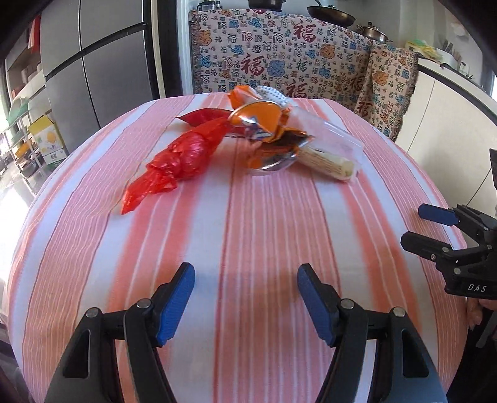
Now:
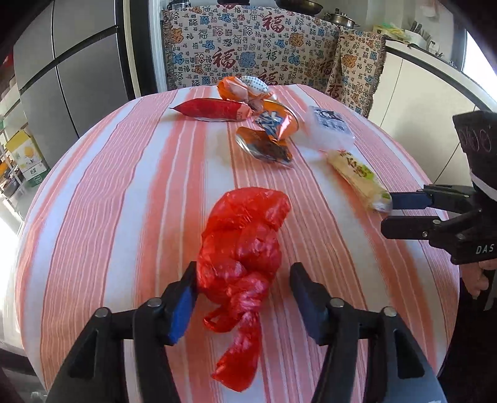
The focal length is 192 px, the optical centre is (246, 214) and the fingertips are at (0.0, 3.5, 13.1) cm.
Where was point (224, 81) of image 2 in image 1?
[236, 92]
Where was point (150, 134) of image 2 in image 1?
[153, 144]
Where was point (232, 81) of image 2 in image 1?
[245, 92]
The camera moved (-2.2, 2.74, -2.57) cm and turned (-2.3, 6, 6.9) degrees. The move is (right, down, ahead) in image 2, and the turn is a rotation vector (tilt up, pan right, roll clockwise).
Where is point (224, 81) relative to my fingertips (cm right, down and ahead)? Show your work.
Match in image 1: (236, 92)
Lens distortion: significant, but it mostly cancels in the depth
Without the rotation = (236, 92) rotated by (2.3, -6, -6.9) degrees = (199, 82)
Parallax in x = 199 - 224 = -25 px
Pixels from centre = 199 - 246 = -47 px
Depth = (focal length * move right - pixels from centre * move ahead) / parallax = (192 * (-2.2) - (-47) * (-2.57)) / (-25) = (-422.4 - 120.79) / (-25) = -543.19 / (-25) = 21.7 cm
Right of the camera ≈ -2.9 cm
Down from the camera ≈ -18.2 cm
From the fingertips = (right, down, depth) - fingertips = (-2.9, -18.2, 21.7) - (0.0, 3.5, 13.1) = (-2.9, -21.7, 8.6) cm
Is that point where the fingertips would close? no
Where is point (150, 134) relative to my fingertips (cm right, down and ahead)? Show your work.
Match in image 1: (153, 144)
Lens distortion: significant, but it mostly cancels in the depth
Without the rotation = (153, 144) rotated by (2.3, -6, -6.9) degrees = (116, 144)
Parallax in x = 116 - 150 = -34 px
Pixels from centre = 116 - 246 = -130 px
Depth = (focal length * move right - pixels from centre * move ahead) / parallax = (192 * (-2.2) - (-130) * (-2.57)) / (-34) = (-422.4 - 334.1) / (-34) = -756.5 / (-34) = 22.2 cm
Right of the camera ≈ -13.0 cm
Down from the camera ≈ -10.9 cm
From the fingertips = (right, down, depth) - fingertips = (-13.0, -10.9, 22.2) - (0.0, 3.5, 13.1) = (-13.0, -14.4, 9.1) cm
Is that point where the fingertips would close? no
